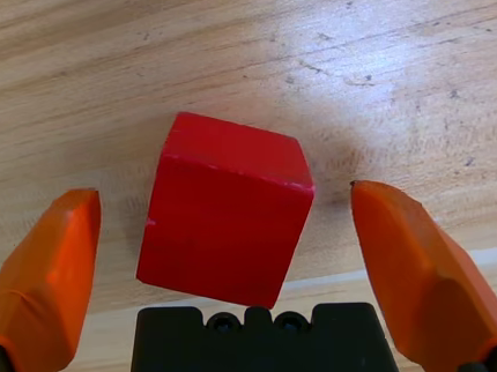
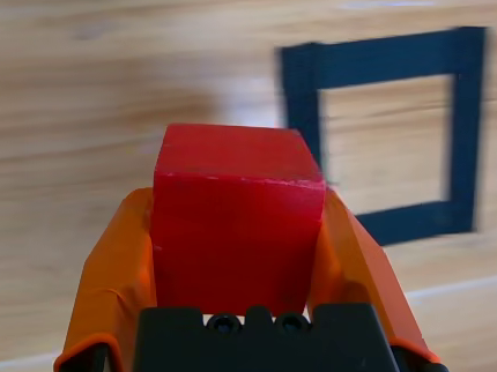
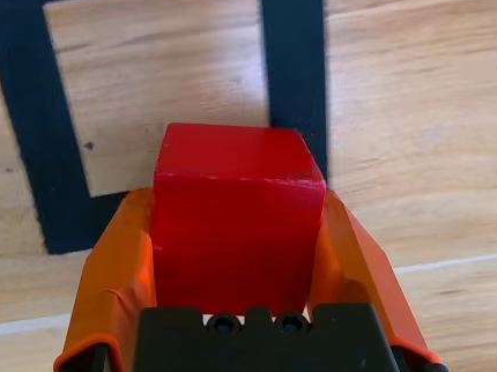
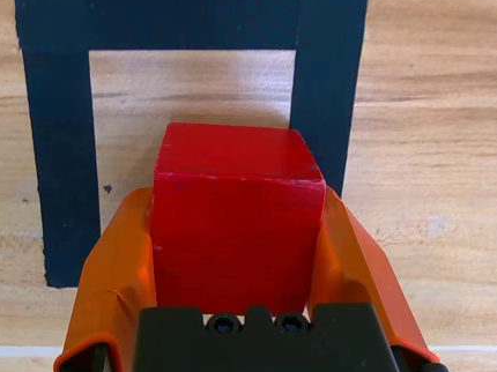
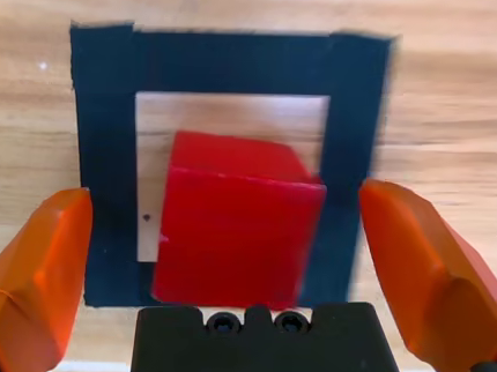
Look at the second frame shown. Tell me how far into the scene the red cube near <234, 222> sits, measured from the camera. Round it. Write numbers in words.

eleven centimetres

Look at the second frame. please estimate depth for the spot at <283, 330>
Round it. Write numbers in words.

eight centimetres

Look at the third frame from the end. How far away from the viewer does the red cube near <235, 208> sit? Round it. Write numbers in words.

eleven centimetres

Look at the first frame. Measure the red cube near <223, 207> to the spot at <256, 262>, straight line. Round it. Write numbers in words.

two centimetres

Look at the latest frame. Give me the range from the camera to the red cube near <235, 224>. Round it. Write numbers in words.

eleven centimetres

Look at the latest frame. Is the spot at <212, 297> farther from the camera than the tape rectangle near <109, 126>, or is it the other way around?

the tape rectangle near <109, 126>

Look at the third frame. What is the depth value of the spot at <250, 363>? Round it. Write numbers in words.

seven centimetres

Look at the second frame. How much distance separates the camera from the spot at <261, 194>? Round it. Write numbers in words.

eleven centimetres

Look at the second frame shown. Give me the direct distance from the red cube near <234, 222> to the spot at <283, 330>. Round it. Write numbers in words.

four centimetres

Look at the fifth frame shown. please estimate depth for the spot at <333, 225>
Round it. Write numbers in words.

seventeen centimetres

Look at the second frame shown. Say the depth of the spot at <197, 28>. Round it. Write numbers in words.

nineteen centimetres

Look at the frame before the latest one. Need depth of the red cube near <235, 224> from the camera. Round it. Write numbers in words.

eleven centimetres

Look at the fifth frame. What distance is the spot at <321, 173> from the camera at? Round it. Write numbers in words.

sixteen centimetres

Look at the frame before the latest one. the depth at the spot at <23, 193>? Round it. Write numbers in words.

fourteen centimetres

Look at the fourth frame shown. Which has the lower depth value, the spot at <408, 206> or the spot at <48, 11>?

the spot at <48, 11>

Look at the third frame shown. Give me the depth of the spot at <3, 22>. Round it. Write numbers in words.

twelve centimetres

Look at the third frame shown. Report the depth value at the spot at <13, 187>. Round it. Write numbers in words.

fifteen centimetres

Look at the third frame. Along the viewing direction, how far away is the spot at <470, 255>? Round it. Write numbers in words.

eighteen centimetres

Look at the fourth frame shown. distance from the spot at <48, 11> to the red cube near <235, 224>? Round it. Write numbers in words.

eight centimetres

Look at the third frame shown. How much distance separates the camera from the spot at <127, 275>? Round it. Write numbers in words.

ten centimetres

